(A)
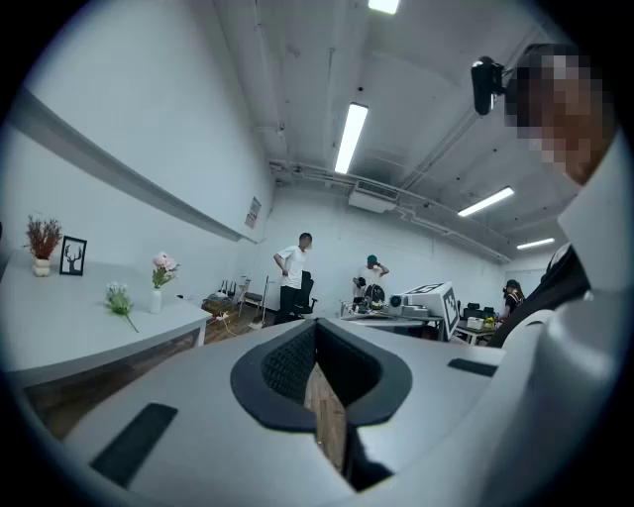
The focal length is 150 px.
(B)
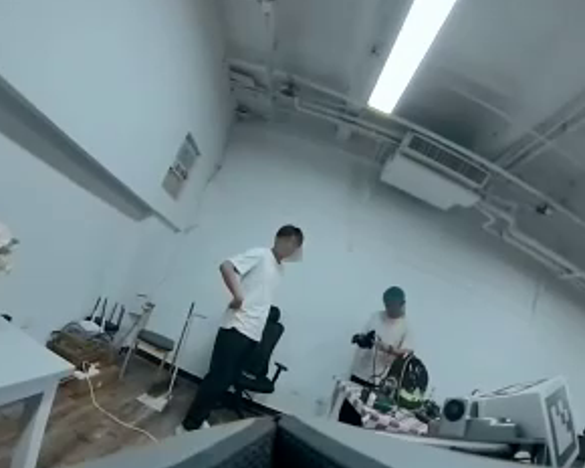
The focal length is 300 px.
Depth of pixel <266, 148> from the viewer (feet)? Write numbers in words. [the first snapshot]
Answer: Eight feet.
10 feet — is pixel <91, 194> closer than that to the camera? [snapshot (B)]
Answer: Yes.
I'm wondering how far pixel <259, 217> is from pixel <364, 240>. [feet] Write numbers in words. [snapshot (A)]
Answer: Eight feet.
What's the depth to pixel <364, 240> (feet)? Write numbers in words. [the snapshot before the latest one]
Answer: Eleven feet.
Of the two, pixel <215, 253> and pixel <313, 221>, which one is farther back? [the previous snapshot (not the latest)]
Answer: Pixel <313, 221>.
